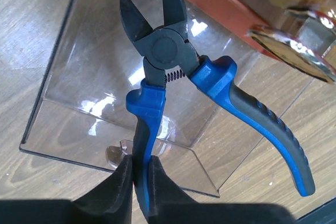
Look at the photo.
How far is the blue-handled pliers at (163, 47) from the end of the gripper fingers? A rough figure will do.
Straight-line range from the fingertips to the blue-handled pliers at (163, 47): 76 mm.

